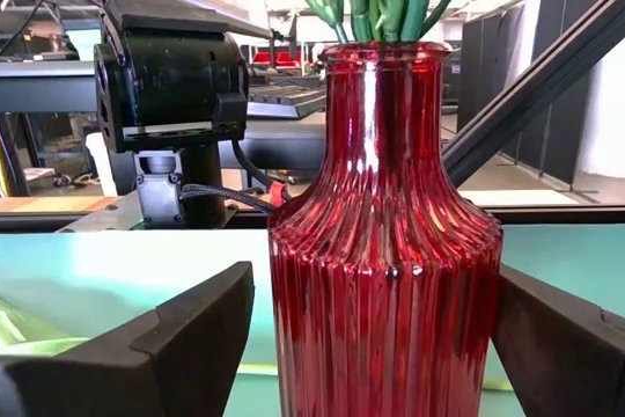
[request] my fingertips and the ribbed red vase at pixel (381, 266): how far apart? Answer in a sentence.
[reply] The distance separating the ribbed red vase at pixel (381, 266) from the fingertips is 3.5 cm.
